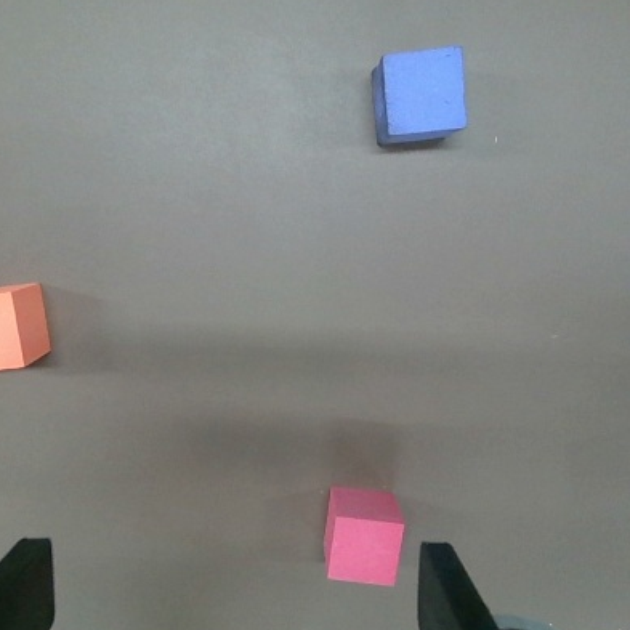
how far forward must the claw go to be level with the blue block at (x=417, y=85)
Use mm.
Around 309 millimetres forward.
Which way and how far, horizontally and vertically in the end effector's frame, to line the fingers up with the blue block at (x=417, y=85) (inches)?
Shift 4.4 inches to the right and 8.2 inches up.
